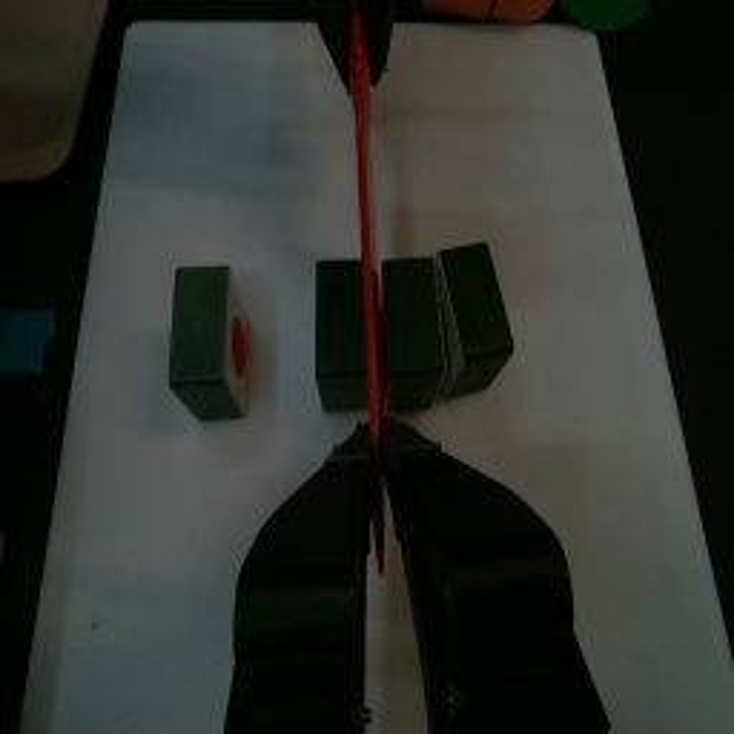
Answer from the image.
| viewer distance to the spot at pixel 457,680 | 7.2 cm |
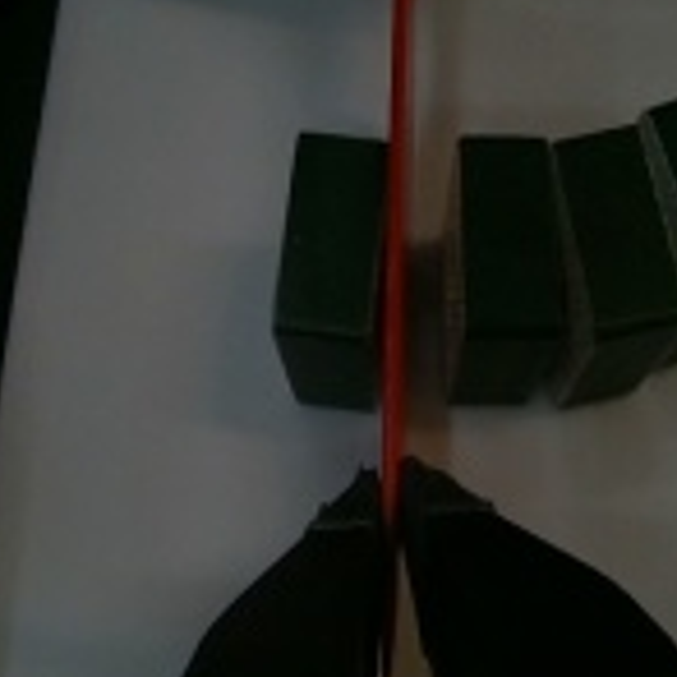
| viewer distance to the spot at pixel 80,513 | 17.0 cm |
